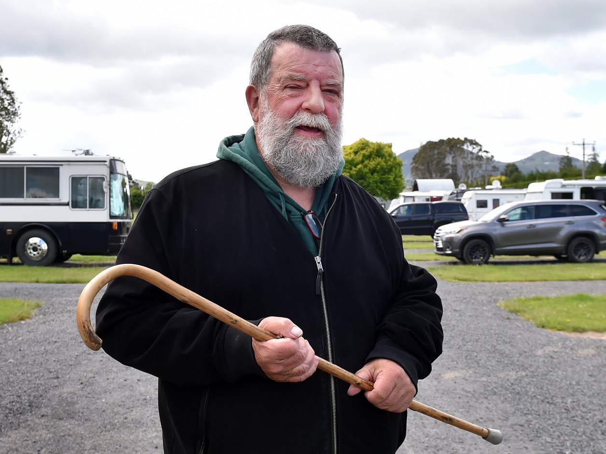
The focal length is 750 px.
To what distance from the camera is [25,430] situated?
469 cm

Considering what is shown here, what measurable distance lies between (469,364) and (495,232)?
1209 cm

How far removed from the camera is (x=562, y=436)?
463cm

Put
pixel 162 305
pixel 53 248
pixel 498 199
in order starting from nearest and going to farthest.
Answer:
pixel 162 305 < pixel 53 248 < pixel 498 199

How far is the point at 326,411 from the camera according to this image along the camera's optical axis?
2.12 meters

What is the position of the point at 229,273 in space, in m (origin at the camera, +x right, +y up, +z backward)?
(-0.20, -0.13, -2.08)

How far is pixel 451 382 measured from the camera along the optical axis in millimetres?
6059

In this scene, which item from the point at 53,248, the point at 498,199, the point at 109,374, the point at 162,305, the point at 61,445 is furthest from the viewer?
the point at 498,199

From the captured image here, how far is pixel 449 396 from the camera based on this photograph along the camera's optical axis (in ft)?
18.4

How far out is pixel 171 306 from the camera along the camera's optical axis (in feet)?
6.91

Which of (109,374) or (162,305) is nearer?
(162,305)

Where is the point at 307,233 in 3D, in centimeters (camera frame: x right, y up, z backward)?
(1, -2, -226)

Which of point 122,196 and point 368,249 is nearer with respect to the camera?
point 368,249

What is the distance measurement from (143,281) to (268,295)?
1.14 feet

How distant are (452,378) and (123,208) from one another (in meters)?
13.4

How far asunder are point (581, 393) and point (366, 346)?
411cm

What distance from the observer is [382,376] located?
83.3 inches

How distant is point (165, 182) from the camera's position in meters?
2.20

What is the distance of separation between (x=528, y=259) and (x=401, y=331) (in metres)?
18.7

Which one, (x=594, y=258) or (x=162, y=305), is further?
(x=594, y=258)

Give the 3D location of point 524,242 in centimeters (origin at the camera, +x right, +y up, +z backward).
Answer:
(552, -38, -1849)

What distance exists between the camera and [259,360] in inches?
76.3

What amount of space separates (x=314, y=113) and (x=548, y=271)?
48.1 feet
